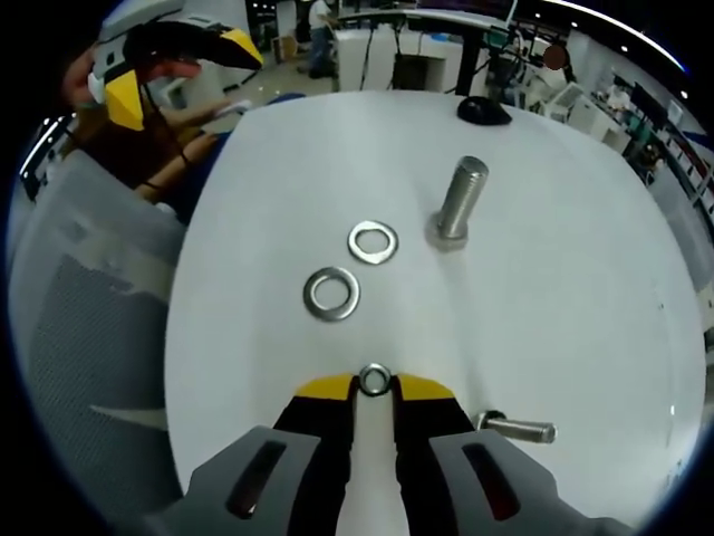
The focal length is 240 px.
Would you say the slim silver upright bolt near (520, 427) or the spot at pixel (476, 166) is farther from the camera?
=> It's the spot at pixel (476, 166).
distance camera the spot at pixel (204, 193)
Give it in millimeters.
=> Roughly 205 millimeters.
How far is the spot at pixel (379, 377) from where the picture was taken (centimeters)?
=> I'd say 12.4 centimeters.
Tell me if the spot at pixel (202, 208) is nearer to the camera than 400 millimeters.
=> Yes
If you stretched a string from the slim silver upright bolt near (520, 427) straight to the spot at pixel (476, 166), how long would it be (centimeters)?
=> The distance is about 13.5 centimeters.
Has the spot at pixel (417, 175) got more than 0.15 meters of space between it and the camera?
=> Yes
